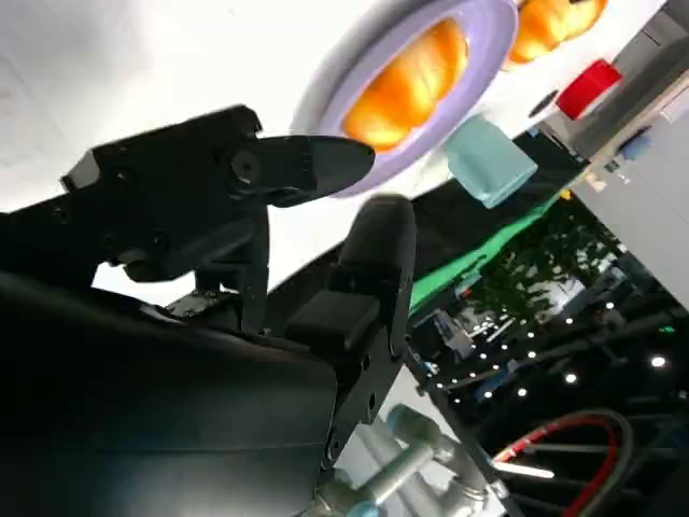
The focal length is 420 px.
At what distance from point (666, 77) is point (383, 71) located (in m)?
1.99

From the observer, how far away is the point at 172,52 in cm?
18.1

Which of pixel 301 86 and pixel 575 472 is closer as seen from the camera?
pixel 301 86

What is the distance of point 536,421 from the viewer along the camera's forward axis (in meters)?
4.88

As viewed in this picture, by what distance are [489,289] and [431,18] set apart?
454.2 centimetres

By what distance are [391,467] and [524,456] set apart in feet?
14.78

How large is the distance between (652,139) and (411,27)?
7.206 feet

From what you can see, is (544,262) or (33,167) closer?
(33,167)

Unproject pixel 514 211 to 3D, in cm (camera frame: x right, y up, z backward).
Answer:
(41.3, 12.5, -103.0)

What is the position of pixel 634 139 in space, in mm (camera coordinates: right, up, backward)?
(1295, 552, -1867)

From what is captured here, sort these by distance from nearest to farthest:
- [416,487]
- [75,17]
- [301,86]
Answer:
[75,17] < [301,86] < [416,487]

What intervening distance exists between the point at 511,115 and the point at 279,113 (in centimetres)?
47.6

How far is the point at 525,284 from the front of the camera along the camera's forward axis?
439.4 cm

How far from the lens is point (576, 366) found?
4.64m

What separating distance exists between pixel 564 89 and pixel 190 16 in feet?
2.32

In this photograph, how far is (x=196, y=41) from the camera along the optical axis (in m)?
0.18

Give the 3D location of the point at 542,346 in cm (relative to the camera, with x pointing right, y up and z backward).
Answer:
(219.1, -93.3, -467.2)

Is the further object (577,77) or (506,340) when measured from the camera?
(506,340)

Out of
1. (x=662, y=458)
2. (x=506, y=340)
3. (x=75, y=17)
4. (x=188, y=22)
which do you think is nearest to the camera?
(x=75, y=17)

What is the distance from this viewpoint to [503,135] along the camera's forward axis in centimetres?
50.9

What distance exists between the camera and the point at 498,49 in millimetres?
342

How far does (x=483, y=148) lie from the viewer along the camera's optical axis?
0.50 m

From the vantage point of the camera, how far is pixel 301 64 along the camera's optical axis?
9.45 inches
